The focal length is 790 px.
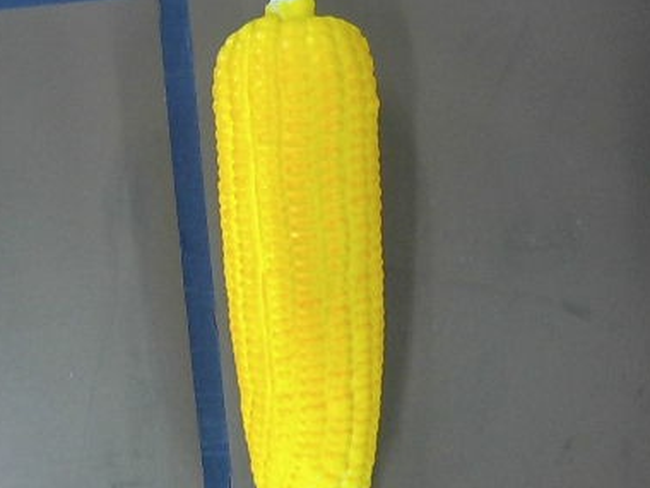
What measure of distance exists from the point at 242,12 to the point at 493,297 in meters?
0.129

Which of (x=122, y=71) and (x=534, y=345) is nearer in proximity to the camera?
(x=122, y=71)

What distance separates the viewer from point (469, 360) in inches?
11.06

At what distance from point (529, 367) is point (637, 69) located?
0.353 feet

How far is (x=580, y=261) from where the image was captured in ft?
0.925

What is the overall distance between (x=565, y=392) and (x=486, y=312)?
41mm

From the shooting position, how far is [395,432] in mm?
280

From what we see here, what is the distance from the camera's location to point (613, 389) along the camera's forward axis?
28.7 cm

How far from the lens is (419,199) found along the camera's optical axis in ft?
0.902

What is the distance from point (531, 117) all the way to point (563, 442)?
11.5 centimetres

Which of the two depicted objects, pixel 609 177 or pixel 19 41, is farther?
pixel 609 177

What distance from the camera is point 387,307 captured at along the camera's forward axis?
277 millimetres

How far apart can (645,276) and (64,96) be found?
0.208 metres

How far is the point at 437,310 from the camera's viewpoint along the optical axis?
0.914 ft

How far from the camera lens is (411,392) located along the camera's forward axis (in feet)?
0.918

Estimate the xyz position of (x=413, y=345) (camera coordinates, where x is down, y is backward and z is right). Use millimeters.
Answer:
(35, -279, 30)

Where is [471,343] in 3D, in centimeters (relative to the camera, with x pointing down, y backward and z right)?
(3.5, -28.0, 5.1)

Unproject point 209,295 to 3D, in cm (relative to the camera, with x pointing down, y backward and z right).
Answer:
(1.8, -27.0, -4.0)

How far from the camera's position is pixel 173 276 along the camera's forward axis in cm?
26.8

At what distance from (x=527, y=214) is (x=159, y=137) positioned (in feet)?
0.420
